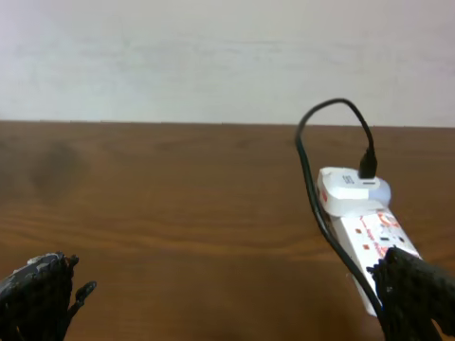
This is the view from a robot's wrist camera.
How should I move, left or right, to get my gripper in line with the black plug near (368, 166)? right
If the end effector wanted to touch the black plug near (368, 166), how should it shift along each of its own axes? 16.0 centimetres to the right, 6.3 centimetres down and 23.2 centimetres forward
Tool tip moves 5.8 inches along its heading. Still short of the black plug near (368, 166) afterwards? yep
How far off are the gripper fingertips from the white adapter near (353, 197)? approx. 27.2 centimetres
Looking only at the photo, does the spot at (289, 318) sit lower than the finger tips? yep
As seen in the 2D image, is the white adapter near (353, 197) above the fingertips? yep
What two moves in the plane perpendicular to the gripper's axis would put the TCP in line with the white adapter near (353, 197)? 14.1 centimetres to the right and 9.2 centimetres down
